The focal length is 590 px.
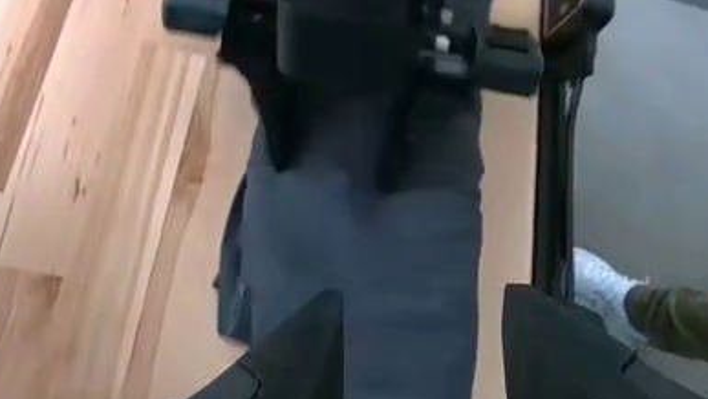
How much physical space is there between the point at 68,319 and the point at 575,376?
1.033 feet

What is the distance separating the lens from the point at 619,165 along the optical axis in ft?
5.02

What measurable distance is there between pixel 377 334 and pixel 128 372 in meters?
0.14

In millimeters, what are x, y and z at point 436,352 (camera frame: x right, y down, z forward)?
(43, 81, 311)

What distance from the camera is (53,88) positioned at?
360mm

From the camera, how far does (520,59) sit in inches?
11.71

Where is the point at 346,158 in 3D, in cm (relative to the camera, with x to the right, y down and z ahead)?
(-0.4, -2.2, 32.1)

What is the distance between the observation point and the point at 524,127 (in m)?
0.42

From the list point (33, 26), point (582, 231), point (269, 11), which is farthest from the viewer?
point (582, 231)

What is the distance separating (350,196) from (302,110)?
5.4 centimetres

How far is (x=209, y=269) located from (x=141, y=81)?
0.418 feet

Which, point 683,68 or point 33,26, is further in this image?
point 683,68

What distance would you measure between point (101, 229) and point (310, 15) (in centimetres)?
18.7

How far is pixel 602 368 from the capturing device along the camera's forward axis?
7.2cm

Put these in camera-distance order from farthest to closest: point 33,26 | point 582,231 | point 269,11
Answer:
point 582,231 → point 33,26 → point 269,11

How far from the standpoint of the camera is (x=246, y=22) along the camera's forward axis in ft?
0.99

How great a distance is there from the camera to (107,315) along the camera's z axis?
328mm

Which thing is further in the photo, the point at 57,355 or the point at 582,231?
the point at 582,231

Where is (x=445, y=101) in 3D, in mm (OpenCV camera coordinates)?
(49, -53, 322)

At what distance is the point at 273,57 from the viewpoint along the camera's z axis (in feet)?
1.01

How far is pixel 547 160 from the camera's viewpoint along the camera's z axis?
1.352 feet

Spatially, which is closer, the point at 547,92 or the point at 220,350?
the point at 220,350

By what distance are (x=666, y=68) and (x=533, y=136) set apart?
4.921ft
